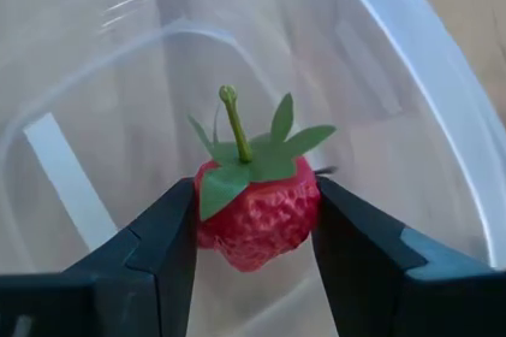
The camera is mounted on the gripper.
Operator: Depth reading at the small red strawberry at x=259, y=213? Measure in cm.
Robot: 8.9 centimeters
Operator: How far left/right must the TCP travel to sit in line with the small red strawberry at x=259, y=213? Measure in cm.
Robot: 0.2 centimeters to the left
